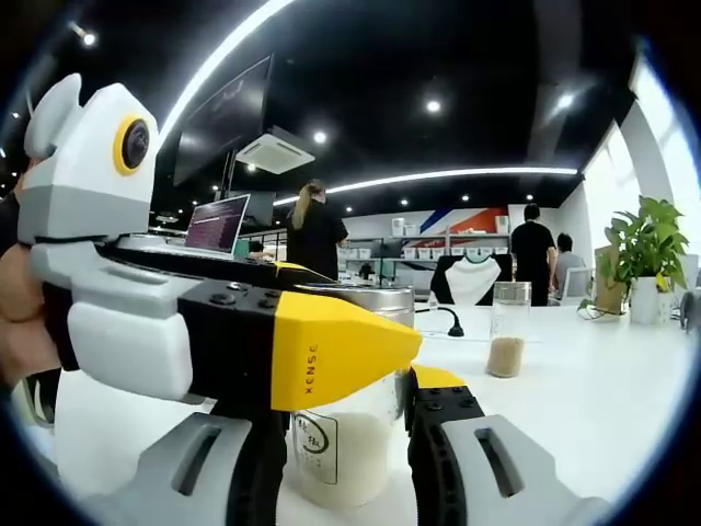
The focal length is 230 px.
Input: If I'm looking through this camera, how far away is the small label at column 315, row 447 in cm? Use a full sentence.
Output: The depth of the small label at column 315, row 447 is 7.8 centimetres.
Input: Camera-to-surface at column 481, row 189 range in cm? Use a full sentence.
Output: In camera coordinates, the surface at column 481, row 189 has a depth of 429.9 centimetres.
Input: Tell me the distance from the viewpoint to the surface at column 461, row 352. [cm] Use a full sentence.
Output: In this image, the depth of the surface at column 461, row 352 is roughly 33.7 centimetres.
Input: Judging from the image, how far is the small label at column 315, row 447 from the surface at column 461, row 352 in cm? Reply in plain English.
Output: Straight-line distance, the small label at column 315, row 447 to the surface at column 461, row 352: 33.8 centimetres.
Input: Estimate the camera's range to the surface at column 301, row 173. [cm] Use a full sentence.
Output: The scene depth at the surface at column 301, row 173 is 428.2 centimetres.
